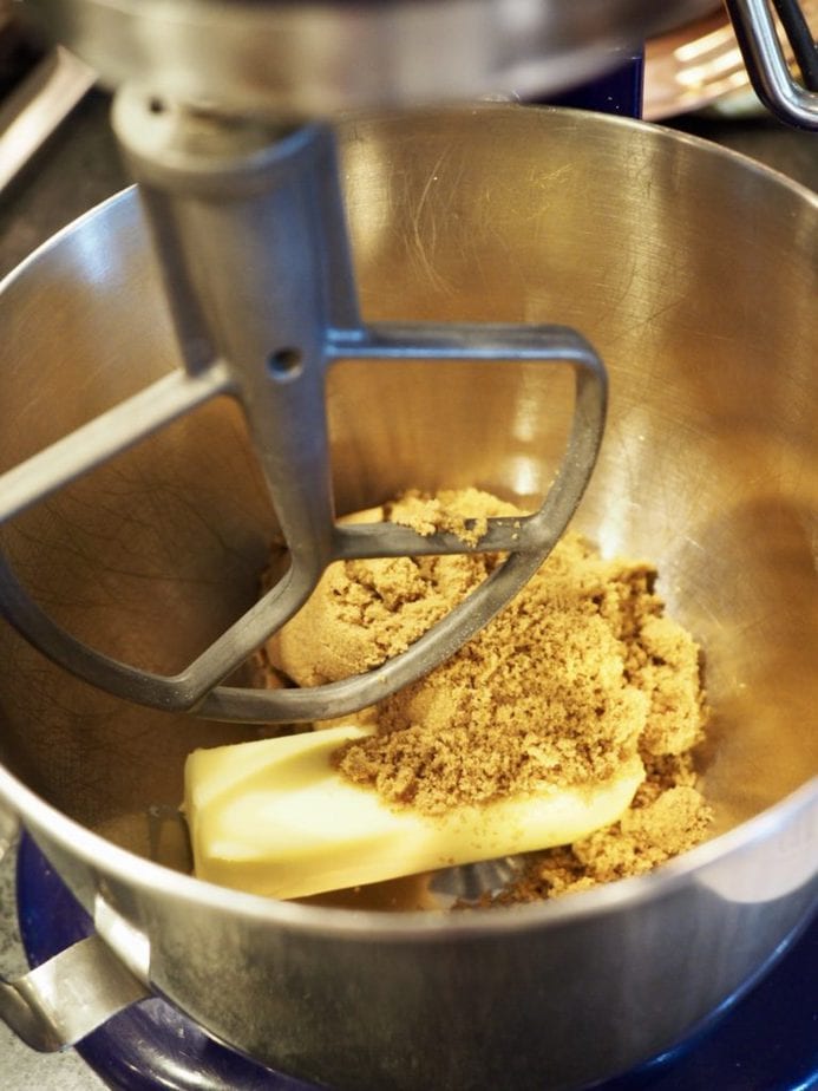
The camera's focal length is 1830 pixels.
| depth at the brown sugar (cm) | 50 |
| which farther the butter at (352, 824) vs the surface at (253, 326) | butter at (352, 824) |
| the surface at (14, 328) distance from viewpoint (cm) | 47 |
